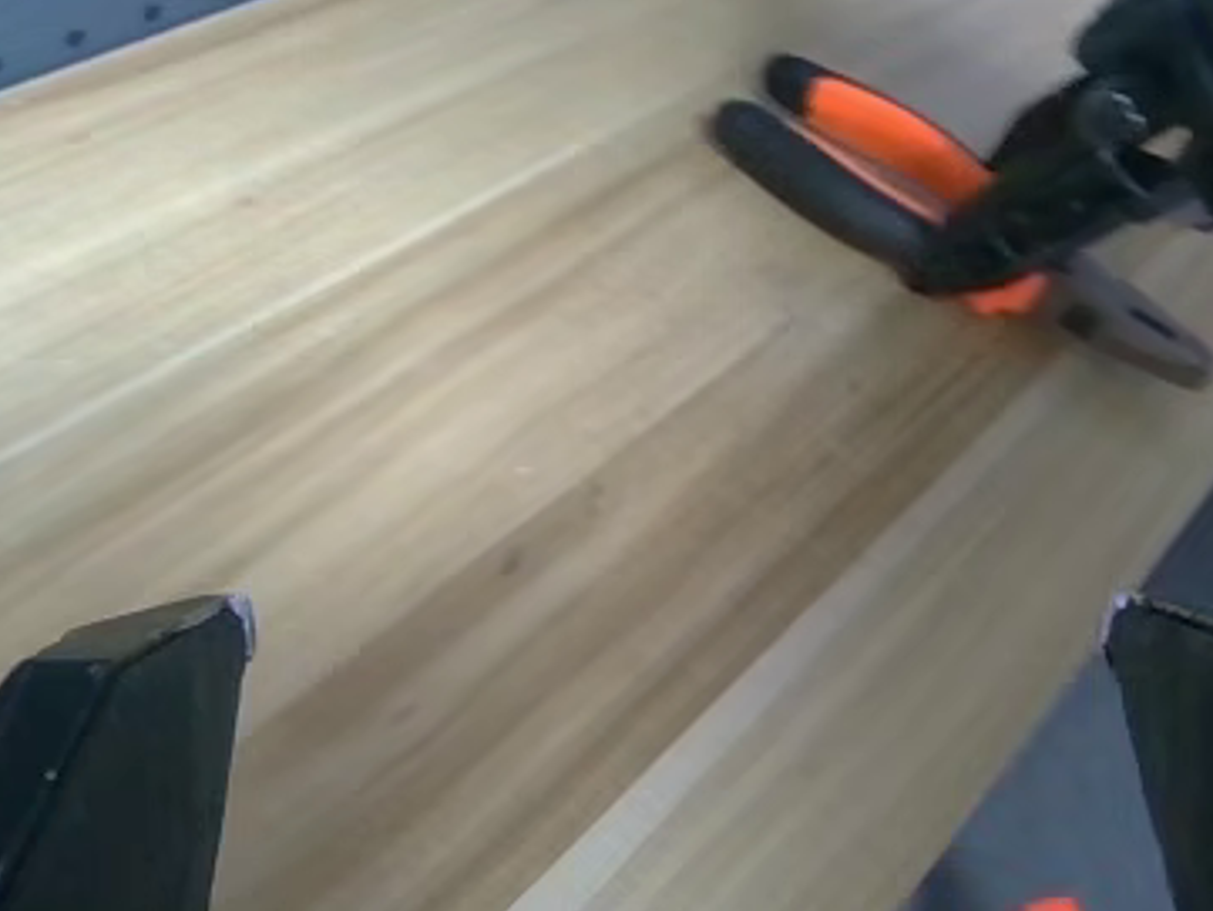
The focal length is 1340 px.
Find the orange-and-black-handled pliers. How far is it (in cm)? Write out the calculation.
Pixel: (861, 166)
Opposite edges: (766, 104), (1202, 382)
Apparent span = sqrt((1202 - 766)^2 + (382 - 104)^2) = 517 px
True span ≈ 15.6 cm
Distance from the camera = focal length * true span / apparent span = 1340 * 15.6 / 517 = 40.4 cm
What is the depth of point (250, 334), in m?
0.31
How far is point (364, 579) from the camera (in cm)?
27.6
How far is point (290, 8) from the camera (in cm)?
38.7
